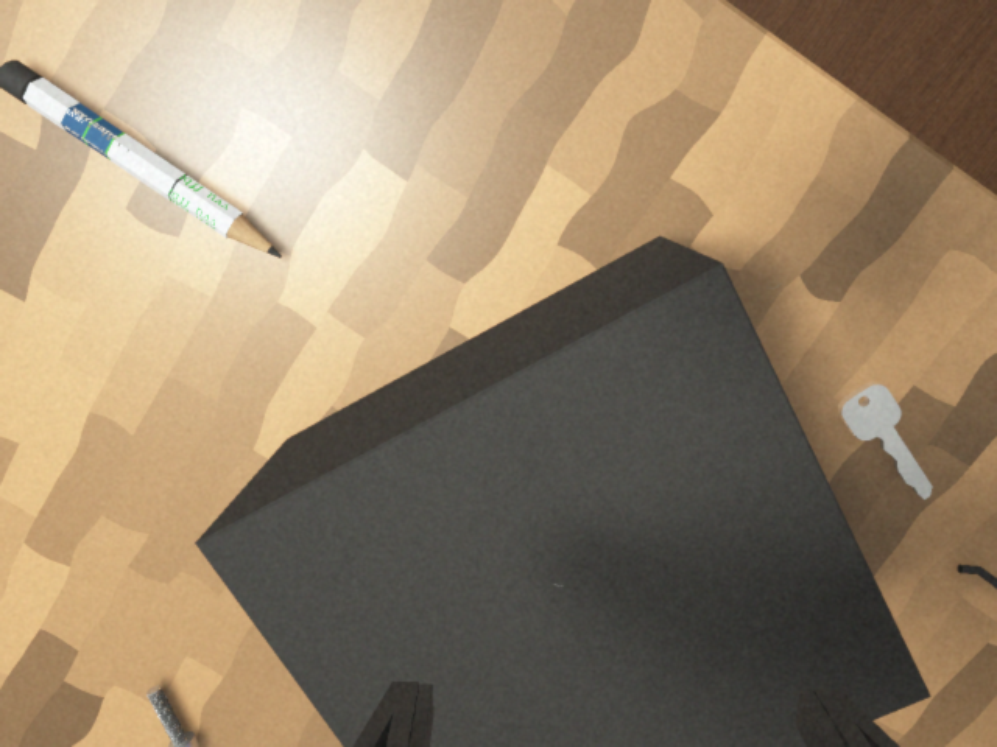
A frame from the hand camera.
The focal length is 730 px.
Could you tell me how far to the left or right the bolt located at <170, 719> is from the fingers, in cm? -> Left 15.6 centimetres
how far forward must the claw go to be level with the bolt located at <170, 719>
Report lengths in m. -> Approx. 0.147 metres
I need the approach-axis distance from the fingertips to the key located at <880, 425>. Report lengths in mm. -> Approx. 147 millimetres
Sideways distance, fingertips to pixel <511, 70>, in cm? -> Left 1.7 centimetres
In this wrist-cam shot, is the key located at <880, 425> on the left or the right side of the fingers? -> Right
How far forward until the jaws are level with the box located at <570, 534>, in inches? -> Approx. 2.8 inches
